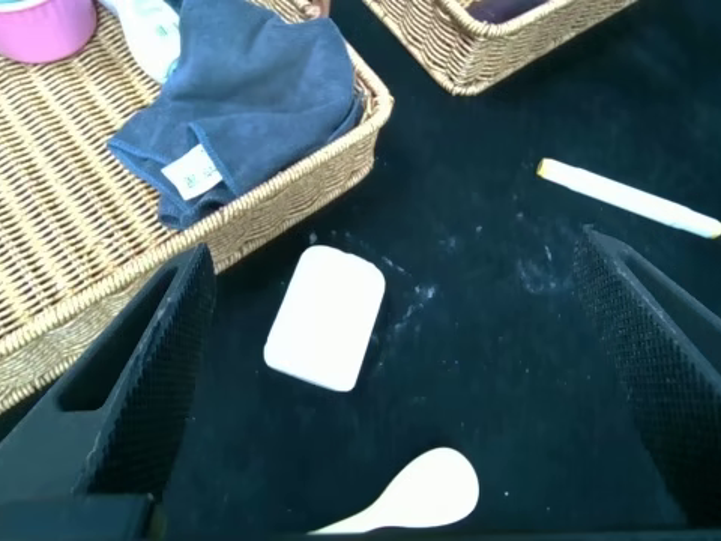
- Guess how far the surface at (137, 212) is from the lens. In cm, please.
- Approx. 32.5cm.
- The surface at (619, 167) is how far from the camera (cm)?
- Approx. 41.1cm.
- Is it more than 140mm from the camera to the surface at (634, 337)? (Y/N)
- N.
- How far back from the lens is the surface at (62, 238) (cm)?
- Approx. 31.1cm.
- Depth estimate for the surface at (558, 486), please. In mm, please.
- Approx. 305mm.
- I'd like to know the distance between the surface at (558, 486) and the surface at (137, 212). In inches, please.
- Approx. 12.8in.
